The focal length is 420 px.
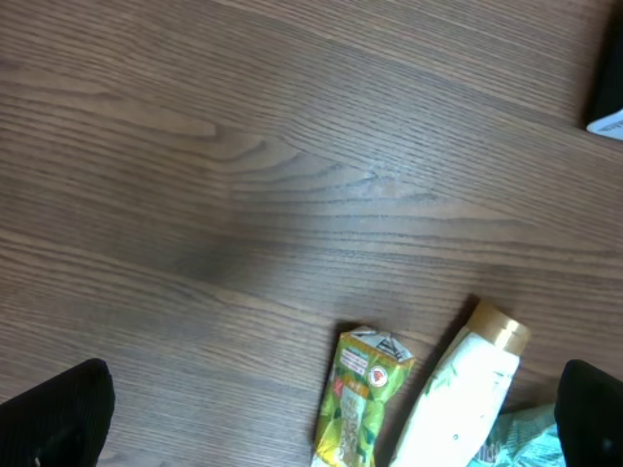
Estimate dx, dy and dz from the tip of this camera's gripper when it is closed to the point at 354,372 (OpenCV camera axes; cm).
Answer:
(3.0, 7.2, 22.2)

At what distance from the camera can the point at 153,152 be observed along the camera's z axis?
1.083 ft

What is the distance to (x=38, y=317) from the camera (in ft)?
1.11

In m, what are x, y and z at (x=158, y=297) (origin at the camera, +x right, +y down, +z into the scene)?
(-0.123, 0.052, 0.345)

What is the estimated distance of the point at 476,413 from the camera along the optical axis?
0.34 m

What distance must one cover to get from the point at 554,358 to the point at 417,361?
0.13 meters

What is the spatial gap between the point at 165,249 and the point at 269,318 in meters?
0.10

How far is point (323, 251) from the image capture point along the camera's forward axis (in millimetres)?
350

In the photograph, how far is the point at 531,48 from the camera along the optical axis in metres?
0.34

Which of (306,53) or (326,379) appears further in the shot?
(326,379)

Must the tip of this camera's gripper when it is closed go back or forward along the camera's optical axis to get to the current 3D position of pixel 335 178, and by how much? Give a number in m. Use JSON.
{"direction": "forward", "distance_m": 0.248}

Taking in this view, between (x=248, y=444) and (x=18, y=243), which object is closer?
(x=18, y=243)

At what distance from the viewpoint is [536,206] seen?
35.8 centimetres

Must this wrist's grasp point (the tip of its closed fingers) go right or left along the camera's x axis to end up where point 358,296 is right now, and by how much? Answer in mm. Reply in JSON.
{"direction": "right", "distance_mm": 38}

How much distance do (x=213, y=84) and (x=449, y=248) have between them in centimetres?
23.4

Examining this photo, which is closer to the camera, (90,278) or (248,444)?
(90,278)

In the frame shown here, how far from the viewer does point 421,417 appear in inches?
13.98

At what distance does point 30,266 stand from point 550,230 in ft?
1.42

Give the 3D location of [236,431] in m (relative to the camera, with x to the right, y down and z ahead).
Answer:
(-0.064, 0.171, 0.365)

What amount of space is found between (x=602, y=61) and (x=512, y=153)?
11.0 centimetres

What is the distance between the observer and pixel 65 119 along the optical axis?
1.058 feet

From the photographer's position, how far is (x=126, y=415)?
0.35m

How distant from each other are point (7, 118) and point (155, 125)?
0.11 m

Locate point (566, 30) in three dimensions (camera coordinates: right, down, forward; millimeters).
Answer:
(213, -169, 340)

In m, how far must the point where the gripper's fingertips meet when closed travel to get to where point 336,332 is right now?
0.27
